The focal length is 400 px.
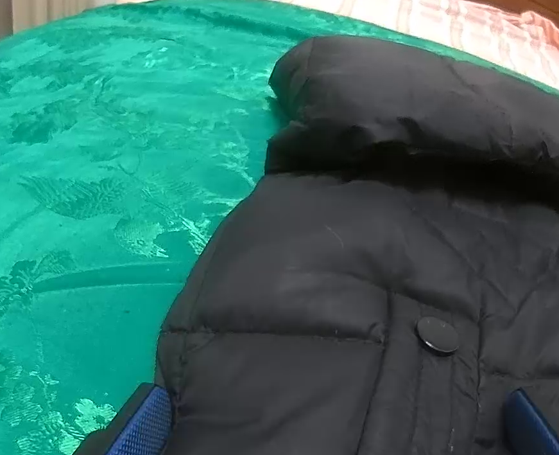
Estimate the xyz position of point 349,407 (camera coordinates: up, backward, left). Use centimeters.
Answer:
(-4.2, -8.6, -1.6)

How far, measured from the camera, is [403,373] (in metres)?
0.092

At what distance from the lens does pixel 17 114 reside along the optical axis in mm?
274

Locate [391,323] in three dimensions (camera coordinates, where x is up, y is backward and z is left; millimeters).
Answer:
(-27, -106, -31)

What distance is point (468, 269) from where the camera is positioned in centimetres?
12.8

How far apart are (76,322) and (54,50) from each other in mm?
474

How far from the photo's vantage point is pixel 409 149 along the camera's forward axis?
0.158 meters

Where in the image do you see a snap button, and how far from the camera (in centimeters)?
(436, 335), 10.0 centimeters

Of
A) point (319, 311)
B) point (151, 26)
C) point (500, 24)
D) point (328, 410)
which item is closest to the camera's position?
point (328, 410)

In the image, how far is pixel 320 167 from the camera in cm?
17.3

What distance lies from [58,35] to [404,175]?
0.594 m

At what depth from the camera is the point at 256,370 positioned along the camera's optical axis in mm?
98

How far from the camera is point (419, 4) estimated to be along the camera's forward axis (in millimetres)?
1267

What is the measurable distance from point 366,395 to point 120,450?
2.38 inches

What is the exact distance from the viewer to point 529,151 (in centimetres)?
15.5

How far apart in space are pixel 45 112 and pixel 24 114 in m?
0.023

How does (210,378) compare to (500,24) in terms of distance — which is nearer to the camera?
(210,378)

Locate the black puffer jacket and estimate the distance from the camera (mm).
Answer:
(470, 302), 114 mm

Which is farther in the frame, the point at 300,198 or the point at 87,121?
the point at 87,121
